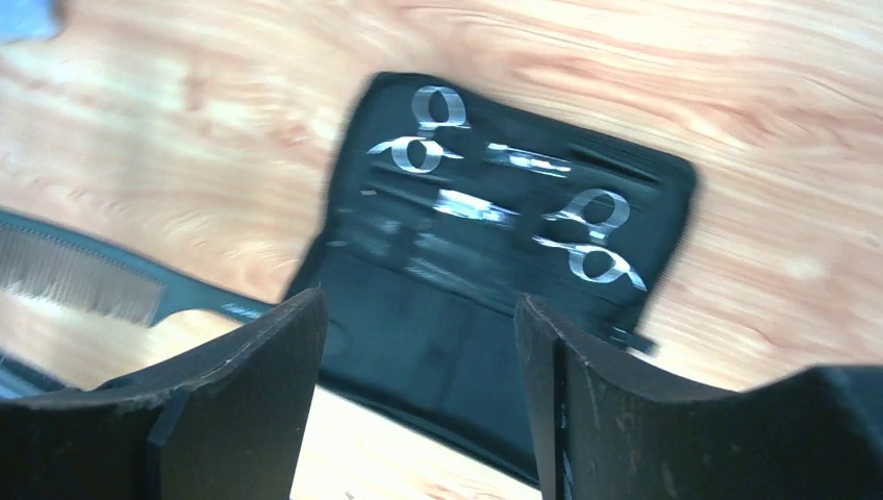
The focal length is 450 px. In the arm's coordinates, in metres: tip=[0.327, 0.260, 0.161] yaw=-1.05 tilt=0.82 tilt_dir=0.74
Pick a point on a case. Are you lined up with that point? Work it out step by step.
Case: pixel (424, 268)
Going straight down, the gripper lands at: (481, 256)
Error right in the image: about -0.038 m
Error up in the image: about -0.008 m
Image right, in the arm's axes = (cos(yaw), sin(yaw)) = (cos(-1.05), sin(-1.05)) = (0.498, -0.867)
Image up, in the arm's axes = (-sin(yaw), cos(yaw)) = (0.867, 0.498)
Move = error right * image right + error up * image up = -0.038 * (0.498, -0.867) + (-0.008) * (0.867, 0.498) = (-0.026, 0.029) m
Goal = tip + move = (0.327, 0.260) + (-0.026, 0.029) = (0.301, 0.289) m
Distance to move = sqrt((-0.026)^2 + 0.029^2) = 0.039 m
Lined up (within 0.02 m)? 0.039 >= 0.02, so no
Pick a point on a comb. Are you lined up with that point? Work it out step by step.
Comb: pixel (66, 268)
Going straight down, the gripper lands at: (481, 256)
Error right in the image: about -0.365 m
Error up in the image: about -0.018 m
Image right, in the arm's axes = (cos(yaw), sin(yaw)) = (cos(-1.05), sin(-1.05)) = (0.498, -0.867)
Image up, in the arm's axes = (-sin(yaw), cos(yaw)) = (0.867, 0.498)
Move = error right * image right + error up * image up = -0.365 * (0.498, -0.867) + (-0.018) * (0.867, 0.498) = (-0.197, 0.307) m
Goal = tip + move = (0.327, 0.260) + (-0.197, 0.307) = (0.130, 0.567) m
Distance to move = sqrt((-0.197)^2 + 0.307^2) = 0.365 m
Lined up (within 0.02 m)? 0.365 >= 0.02, so no
